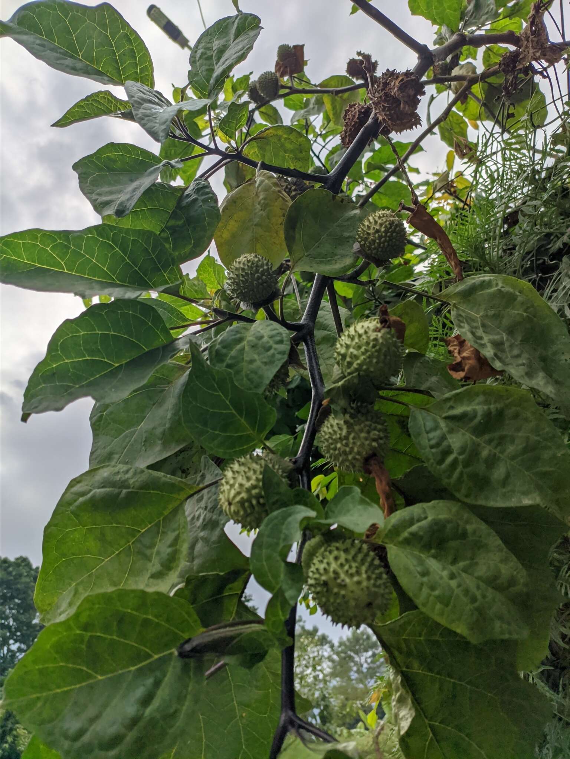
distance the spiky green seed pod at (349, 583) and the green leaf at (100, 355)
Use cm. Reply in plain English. Close to 15.7 cm.
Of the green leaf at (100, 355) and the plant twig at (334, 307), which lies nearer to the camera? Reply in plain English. Looks like the green leaf.
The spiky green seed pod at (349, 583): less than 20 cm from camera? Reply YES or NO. NO.
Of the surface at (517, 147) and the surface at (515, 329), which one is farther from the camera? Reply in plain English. It would be the surface at (517, 147).
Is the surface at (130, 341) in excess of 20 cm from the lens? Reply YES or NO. YES.
